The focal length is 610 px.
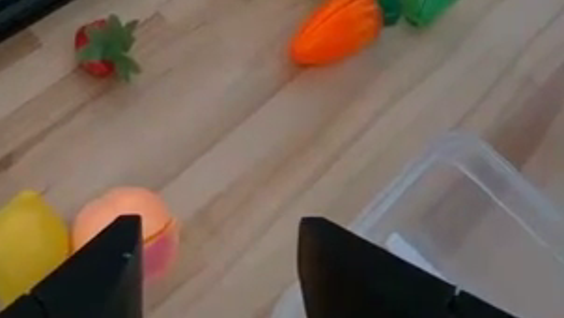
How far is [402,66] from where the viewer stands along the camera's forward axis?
442 millimetres

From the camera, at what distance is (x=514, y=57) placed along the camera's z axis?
1.587ft

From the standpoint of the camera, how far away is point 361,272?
3.35 inches

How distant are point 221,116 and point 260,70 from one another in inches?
1.82

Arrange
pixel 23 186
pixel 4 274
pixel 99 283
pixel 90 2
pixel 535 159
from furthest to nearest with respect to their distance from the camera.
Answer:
pixel 535 159 > pixel 90 2 > pixel 23 186 > pixel 4 274 > pixel 99 283

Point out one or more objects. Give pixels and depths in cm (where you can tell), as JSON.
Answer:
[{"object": "small red strawberry", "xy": [107, 45], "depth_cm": 33.8}, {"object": "orange-pink fruit", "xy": [111, 212]}, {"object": "yellow lemon", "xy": [27, 244], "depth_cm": 26.7}]

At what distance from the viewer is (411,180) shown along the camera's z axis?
319mm

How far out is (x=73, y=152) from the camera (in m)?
0.332

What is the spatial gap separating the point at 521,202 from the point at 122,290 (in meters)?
0.306

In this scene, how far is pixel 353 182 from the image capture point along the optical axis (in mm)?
390

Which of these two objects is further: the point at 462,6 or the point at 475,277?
the point at 462,6

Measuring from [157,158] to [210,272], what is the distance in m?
0.072

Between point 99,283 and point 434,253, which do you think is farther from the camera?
point 434,253

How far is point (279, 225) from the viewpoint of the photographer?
1.182ft

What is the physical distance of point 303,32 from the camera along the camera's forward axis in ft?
1.290

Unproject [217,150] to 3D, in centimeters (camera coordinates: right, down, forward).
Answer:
(-4.0, -0.5, 36.5)

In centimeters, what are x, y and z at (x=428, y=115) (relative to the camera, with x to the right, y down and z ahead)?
(9.6, -3.0, 43.3)

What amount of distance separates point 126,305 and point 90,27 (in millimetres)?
289
